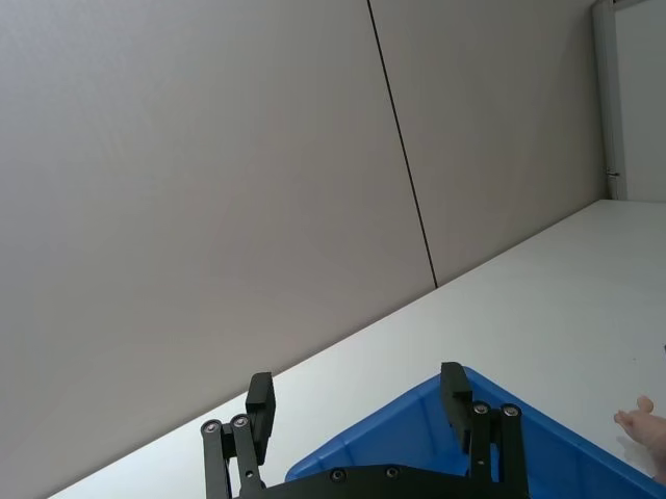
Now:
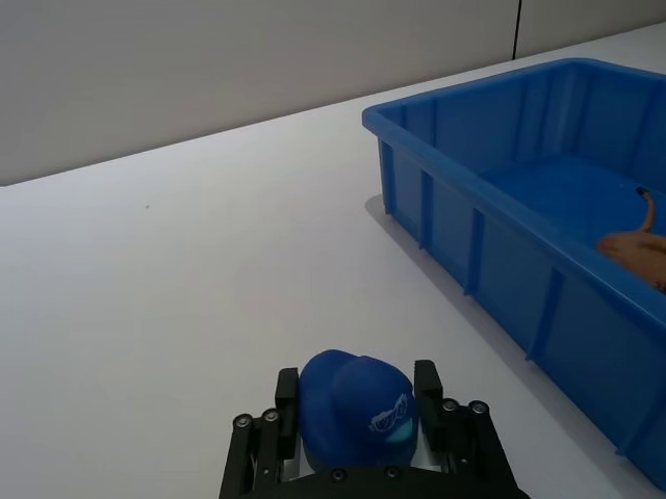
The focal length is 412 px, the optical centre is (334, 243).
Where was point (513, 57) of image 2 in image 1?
[436, 286]
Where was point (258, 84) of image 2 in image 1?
[215, 379]
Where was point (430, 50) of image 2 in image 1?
[361, 304]
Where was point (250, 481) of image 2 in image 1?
on the gripper
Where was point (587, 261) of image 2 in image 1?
out of view
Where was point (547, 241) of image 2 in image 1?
out of view
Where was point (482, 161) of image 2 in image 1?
hidden
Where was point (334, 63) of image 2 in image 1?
[279, 341]
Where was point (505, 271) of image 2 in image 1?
out of view
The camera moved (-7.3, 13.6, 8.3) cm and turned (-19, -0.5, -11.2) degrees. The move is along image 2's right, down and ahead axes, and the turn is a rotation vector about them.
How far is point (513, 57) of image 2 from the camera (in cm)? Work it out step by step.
In image 1: (436, 286)
Lens distortion: small
With the camera's turn undone = (436, 286) rotated by (19, 0.5, 11.2) degrees = (444, 168)
Shift in y = 168 - 57 = 111 px
Pixels from centre = 168 - 243 = -75 px
Depth = (focal length · move down - pixels from centre · move ahead) / shift = (412 · 13.6 - (-75) · 8.3) / 111 = (5603.2 - (-622.5)) / 111 = 6225.7 / 111 = 56.1 cm
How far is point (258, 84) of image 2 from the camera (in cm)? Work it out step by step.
In image 1: (215, 379)
Lens distortion: small
With the camera's turn undone = (215, 379) rotated by (19, 0.5, 11.2) degrees = (214, 215)
Shift in y = 215 - 84 = 131 px
Pixels from centre = 215 - 243 = -28 px
Depth = (focal length · move down - pixels from centre · move ahead) / shift = (412 · 13.6 - (-28) · 8.3) / 131 = (5603.2 - (-232.4)) / 131 = 5835.6 / 131 = 44.5 cm
